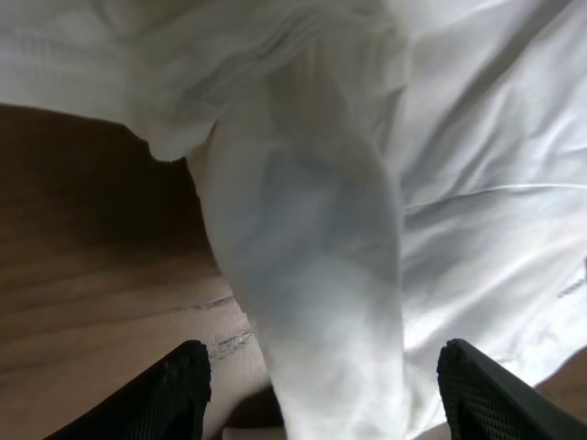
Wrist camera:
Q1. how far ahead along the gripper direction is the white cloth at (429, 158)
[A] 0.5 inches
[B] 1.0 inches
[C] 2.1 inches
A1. [C]

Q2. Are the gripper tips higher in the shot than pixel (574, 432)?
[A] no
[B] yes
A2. [B]

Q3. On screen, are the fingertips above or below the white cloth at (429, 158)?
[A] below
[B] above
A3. [A]

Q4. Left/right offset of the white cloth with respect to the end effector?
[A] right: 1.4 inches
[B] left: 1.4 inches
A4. [A]

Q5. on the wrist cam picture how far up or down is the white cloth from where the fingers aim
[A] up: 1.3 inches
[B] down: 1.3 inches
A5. [A]

